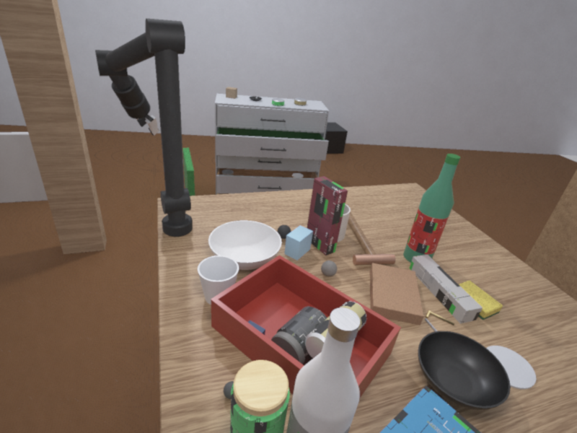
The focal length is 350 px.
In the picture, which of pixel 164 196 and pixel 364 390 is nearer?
pixel 364 390

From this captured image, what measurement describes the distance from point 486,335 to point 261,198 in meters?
0.74

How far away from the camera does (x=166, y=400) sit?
568 mm

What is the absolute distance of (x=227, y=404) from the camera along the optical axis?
1.875ft

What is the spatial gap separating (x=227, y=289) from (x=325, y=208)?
34.0cm

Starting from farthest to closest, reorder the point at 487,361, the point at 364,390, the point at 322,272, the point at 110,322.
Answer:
1. the point at 110,322
2. the point at 322,272
3. the point at 487,361
4. the point at 364,390

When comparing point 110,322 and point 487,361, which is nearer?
point 487,361

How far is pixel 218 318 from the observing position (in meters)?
0.67

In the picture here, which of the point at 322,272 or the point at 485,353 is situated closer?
the point at 485,353

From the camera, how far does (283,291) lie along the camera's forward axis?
31.75 inches

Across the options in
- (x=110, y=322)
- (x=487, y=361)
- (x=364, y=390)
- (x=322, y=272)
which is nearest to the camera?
(x=364, y=390)

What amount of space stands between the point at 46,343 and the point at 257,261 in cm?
124.2

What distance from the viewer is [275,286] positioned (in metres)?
0.82

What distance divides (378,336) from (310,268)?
262mm

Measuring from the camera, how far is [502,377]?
62.4 centimetres

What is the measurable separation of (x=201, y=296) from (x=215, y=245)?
0.502ft

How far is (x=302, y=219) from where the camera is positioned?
1096 millimetres

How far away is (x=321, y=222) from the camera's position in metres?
0.93

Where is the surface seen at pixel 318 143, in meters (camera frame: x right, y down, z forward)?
(0.196, -0.480, 2.295)

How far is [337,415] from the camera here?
0.38m

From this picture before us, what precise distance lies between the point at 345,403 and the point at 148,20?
732 mm

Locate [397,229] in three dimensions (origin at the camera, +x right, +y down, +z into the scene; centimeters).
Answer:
(34.2, 4.2, 109.7)

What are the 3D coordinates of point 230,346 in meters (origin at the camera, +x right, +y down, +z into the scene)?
(-0.111, 0.248, 0.667)
